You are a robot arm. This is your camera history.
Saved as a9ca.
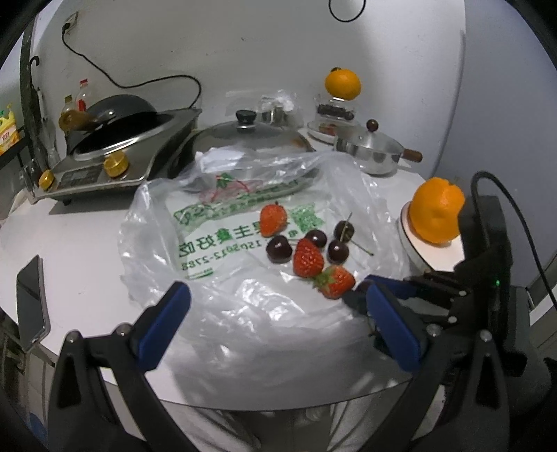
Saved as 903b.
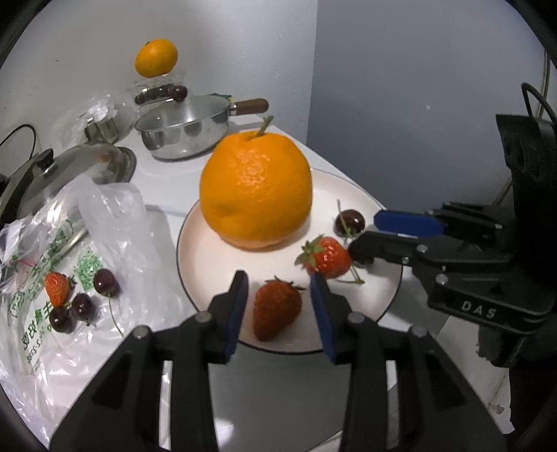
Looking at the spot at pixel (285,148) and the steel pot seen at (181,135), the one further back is the steel pot seen at (181,135).
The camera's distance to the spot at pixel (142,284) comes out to 12 centimetres.
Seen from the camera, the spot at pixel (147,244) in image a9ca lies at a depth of 16 centimetres.
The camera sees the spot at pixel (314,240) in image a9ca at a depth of 24 centimetres.
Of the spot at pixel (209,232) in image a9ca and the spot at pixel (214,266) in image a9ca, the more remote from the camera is the spot at pixel (209,232) in image a9ca.
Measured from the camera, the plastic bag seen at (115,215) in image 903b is 14 centimetres away.
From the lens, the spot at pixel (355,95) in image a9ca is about 46 centimetres away.
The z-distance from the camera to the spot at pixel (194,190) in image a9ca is 26 centimetres.
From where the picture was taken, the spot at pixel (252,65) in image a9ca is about 51 centimetres away.
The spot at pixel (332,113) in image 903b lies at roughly 44 centimetres from the camera.
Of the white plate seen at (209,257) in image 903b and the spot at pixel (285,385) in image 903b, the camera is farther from the white plate seen at (209,257) in image 903b.
